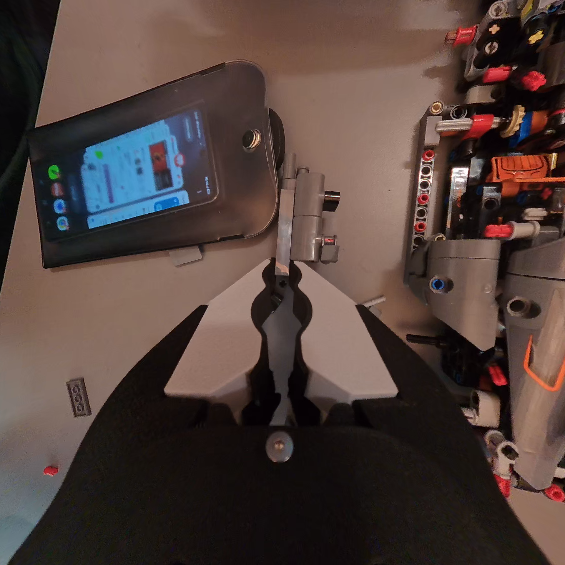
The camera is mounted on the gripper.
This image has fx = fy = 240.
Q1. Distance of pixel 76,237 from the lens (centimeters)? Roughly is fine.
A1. 18

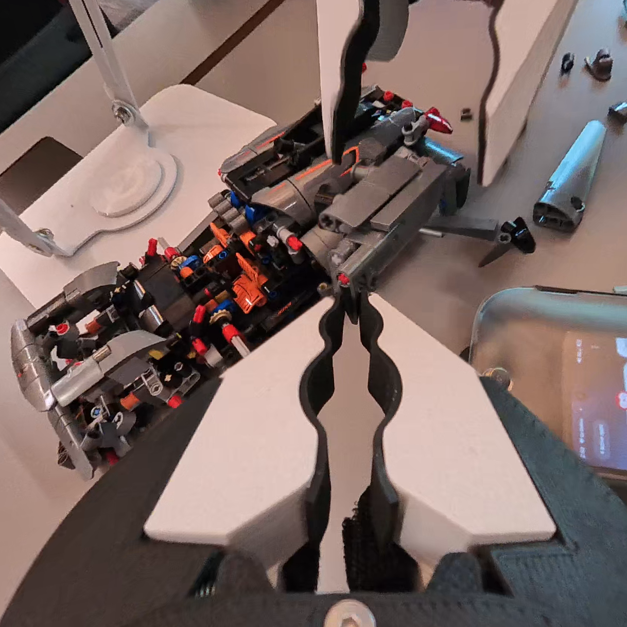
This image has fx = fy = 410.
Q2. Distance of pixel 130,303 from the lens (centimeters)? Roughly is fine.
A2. 26

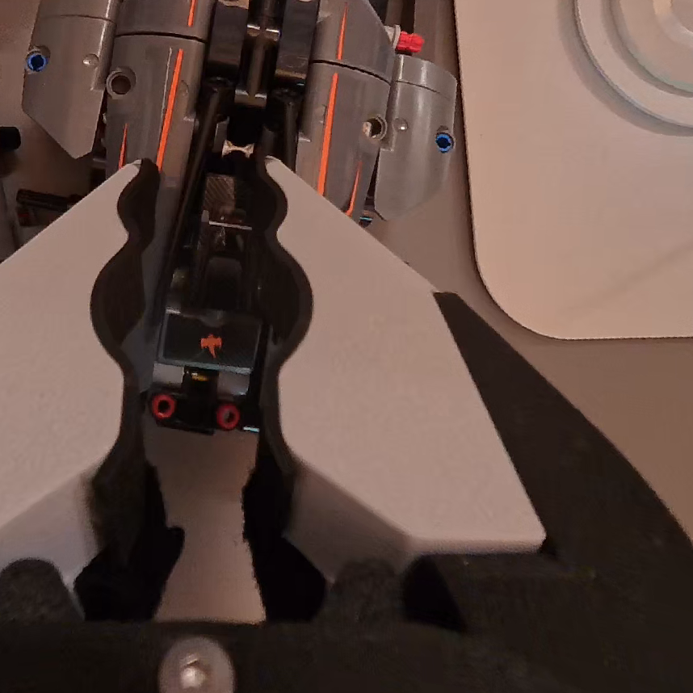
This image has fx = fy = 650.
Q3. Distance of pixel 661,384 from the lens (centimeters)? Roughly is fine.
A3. 25

